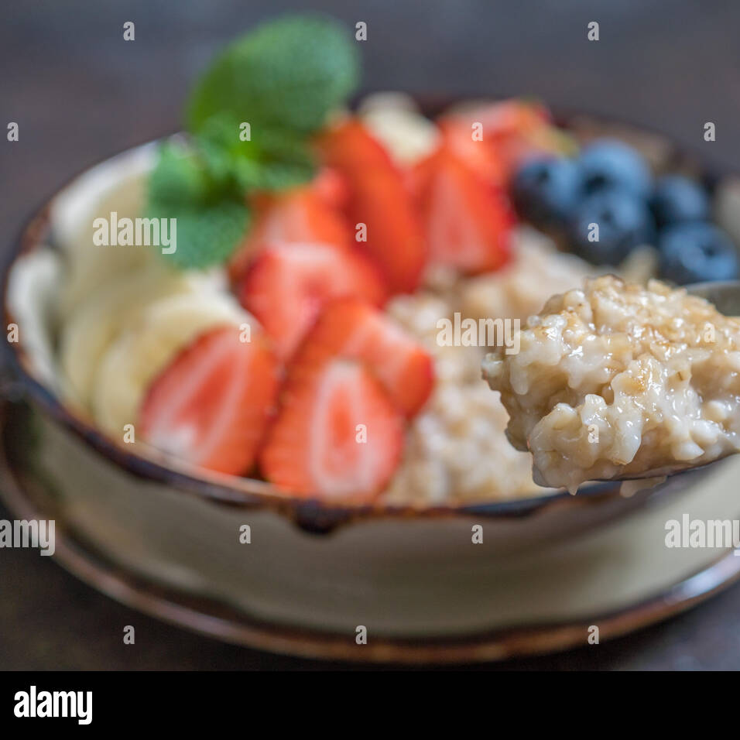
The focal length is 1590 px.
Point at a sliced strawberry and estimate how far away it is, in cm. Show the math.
Location: (378, 203)
Edge pixels: (343, 124), (415, 287)
Apparent span = sqrt((415 - 343)^2 + (287 - 124)^2) = 178 px
Actual span ≈ 3.9 cm
Depth = focal length * actual span / apparent span = 1590 * 3.9 / 178 = 34.8 cm
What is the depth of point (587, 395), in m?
0.236
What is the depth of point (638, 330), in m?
0.241
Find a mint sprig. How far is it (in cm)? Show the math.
Location: (275, 121)
Edge pixels: (166, 256), (326, 18)
Apparent span = sqrt((326 - 166)^2 + (256 - 18)^2) = 287 px
Actual span ≈ 6.2 cm
Depth = focal length * actual span / apparent span = 1590 * 6.2 / 287 = 34.3 cm
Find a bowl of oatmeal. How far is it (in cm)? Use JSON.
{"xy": [337, 328], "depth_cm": 30.1}
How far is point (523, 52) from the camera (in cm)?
46.0
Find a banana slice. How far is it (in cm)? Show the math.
Location: (80, 224)
Edge pixels: (64, 317), (130, 150)
Apparent span = sqrt((130 - 64)^2 + (317 - 150)^2) = 180 px
Actual span ≈ 3.8 cm
Depth = focal length * actual span / apparent span = 1590 * 3.8 / 180 = 33.6 cm
